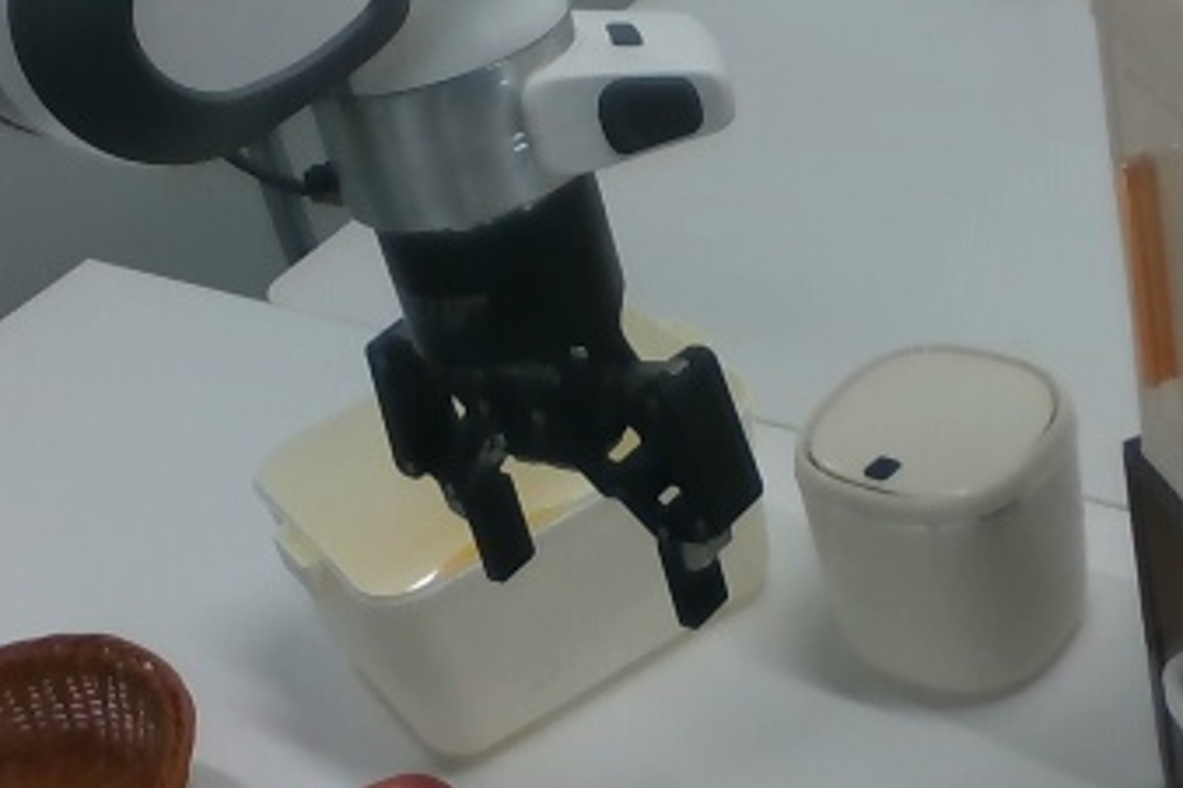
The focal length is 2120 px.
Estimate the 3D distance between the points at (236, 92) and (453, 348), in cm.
14.0
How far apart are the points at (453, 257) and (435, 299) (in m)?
0.019
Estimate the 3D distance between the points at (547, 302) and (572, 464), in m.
0.065
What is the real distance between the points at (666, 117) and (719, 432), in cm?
10.6
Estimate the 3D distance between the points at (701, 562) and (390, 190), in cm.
16.7
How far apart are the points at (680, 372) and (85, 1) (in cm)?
22.5
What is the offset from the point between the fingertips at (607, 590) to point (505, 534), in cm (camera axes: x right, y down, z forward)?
-3.8, -1.9, 2.0
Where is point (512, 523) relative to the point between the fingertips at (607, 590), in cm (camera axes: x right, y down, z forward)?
-3.5, -2.2, 2.2
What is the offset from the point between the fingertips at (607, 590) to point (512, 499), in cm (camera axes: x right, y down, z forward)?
-3.5, -3.2, 2.1
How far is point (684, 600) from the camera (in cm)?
72.6
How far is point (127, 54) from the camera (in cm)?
56.0
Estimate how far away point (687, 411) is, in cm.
68.1
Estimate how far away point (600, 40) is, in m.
0.664
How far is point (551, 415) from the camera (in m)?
0.706
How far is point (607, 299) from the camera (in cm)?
69.4
